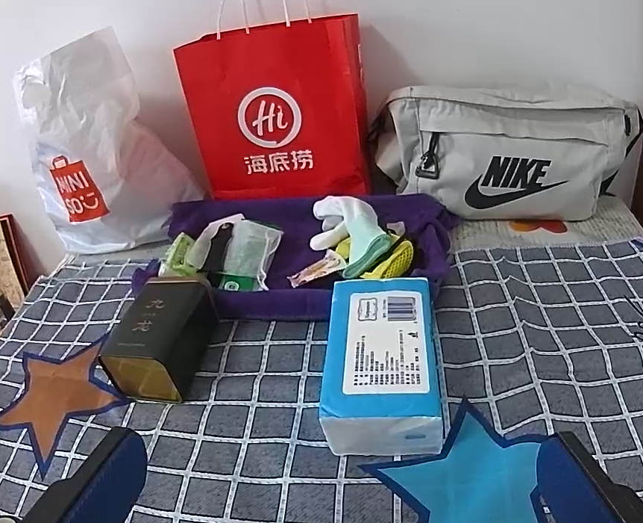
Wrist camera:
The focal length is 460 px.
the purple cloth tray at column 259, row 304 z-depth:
18.9 in
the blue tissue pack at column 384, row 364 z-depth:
13.6 in
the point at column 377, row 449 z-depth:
13.1 in
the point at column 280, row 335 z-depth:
18.5 in
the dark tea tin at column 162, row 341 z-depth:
15.5 in
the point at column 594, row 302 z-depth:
17.4 in
